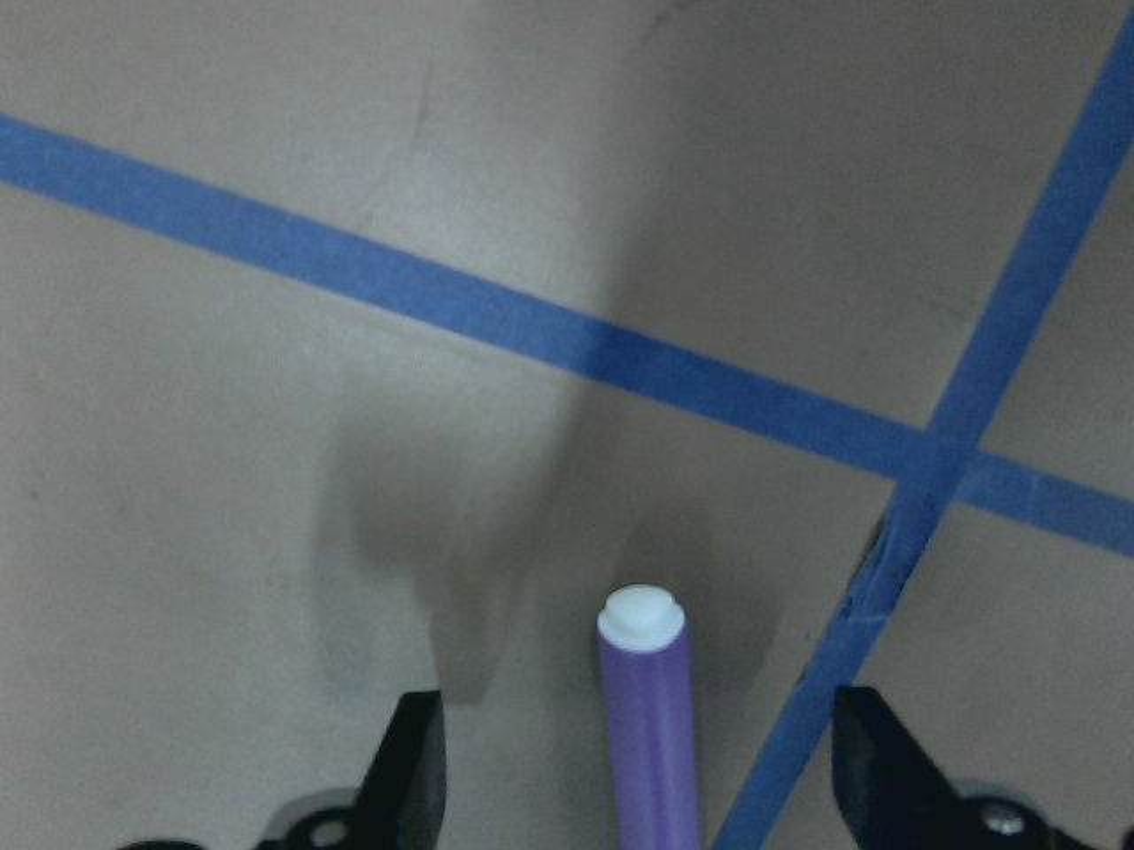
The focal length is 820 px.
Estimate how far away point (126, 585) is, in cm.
14.9
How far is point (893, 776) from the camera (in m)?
0.12
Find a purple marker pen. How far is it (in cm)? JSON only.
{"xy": [644, 636], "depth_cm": 14.1}
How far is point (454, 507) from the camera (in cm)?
14.5
